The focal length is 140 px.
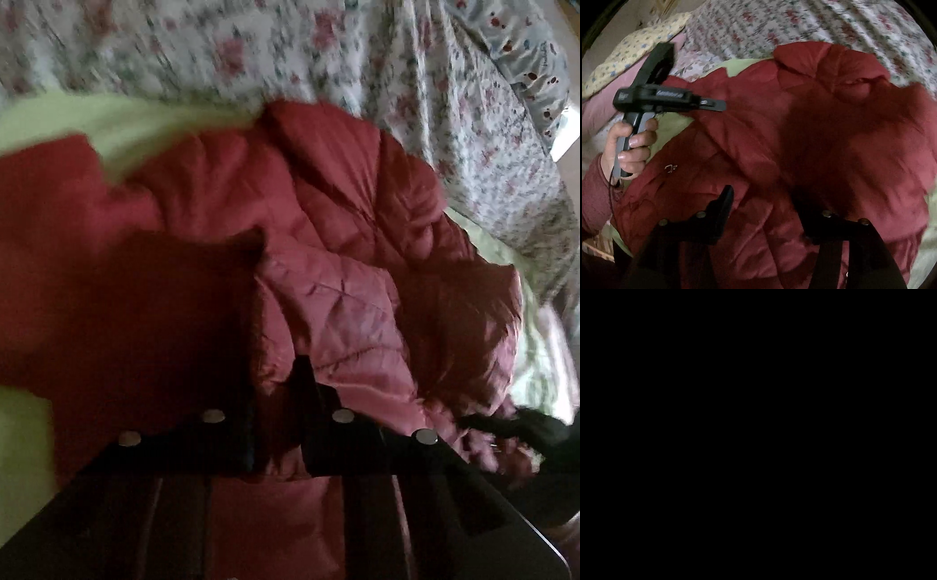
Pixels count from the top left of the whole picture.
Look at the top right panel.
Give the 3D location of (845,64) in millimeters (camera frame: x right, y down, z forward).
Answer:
(153, -163, 177)

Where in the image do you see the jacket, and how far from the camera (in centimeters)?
(804, 133), 18.3 centimeters

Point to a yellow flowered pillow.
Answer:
(632, 46)

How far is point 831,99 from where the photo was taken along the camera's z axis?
0.190 m

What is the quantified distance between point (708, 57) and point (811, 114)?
0.590m

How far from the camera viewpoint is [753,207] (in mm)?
150

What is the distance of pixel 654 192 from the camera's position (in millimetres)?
200

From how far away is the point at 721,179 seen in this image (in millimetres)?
179

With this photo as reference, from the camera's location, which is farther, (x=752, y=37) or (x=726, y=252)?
(x=752, y=37)

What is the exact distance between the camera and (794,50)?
0.232 m

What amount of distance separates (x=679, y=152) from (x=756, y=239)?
0.718 feet

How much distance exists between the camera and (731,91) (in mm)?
274

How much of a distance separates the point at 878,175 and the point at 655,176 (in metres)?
0.365

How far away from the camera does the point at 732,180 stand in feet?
0.573

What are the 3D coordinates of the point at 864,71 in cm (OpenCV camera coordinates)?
(18.2, -14.4, 16.0)

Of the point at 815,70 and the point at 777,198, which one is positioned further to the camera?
the point at 815,70

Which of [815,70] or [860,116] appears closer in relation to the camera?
[860,116]

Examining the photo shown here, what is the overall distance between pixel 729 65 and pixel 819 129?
0.432m

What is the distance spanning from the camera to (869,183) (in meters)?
0.103
